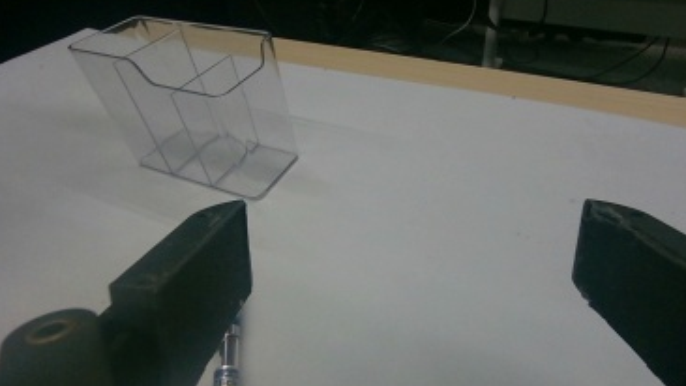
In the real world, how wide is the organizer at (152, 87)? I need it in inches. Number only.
5.3
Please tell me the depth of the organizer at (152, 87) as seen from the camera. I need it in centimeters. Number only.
25.5
